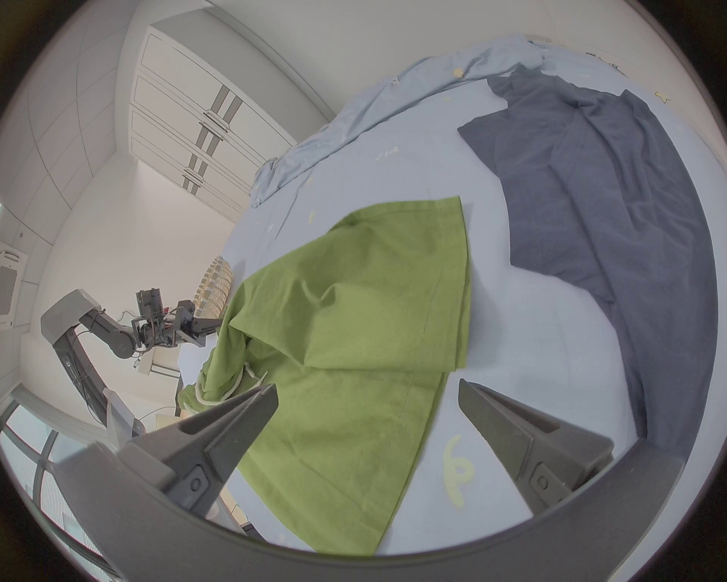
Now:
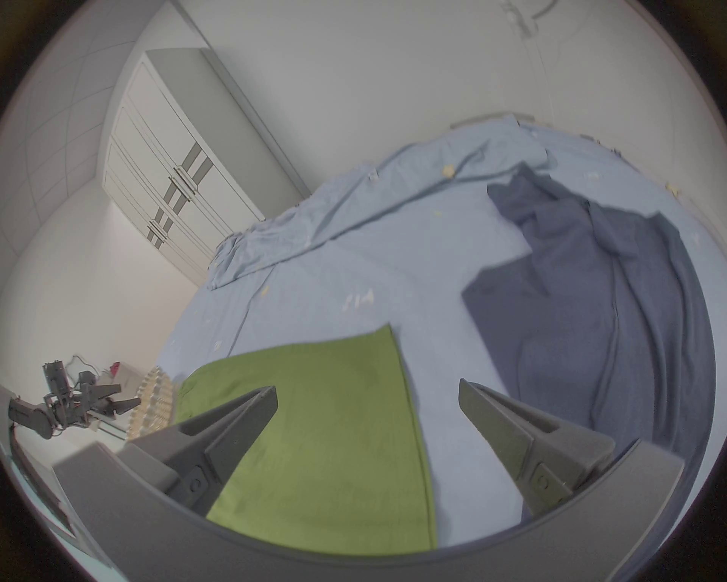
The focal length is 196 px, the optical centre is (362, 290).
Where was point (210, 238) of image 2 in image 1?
[245, 172]
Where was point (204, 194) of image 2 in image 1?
[236, 131]
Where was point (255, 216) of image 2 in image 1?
[288, 143]
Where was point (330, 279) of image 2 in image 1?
[364, 152]
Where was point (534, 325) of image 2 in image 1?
[504, 132]
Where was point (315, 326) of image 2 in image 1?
[355, 175]
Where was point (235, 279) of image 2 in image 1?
[279, 188]
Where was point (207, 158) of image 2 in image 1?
[236, 97]
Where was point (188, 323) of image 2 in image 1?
[238, 237]
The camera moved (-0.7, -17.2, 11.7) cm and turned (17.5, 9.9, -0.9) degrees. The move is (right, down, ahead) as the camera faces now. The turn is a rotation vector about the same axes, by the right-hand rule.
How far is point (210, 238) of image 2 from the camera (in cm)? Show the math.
Same point in image 1: (245, 172)
Lens distortion: too large to triangulate
Depth by eye ~ 127.7 cm
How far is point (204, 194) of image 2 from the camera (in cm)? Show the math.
Same point in image 1: (236, 131)
Lens distortion: too large to triangulate
Depth by eye ~ 98.4 cm
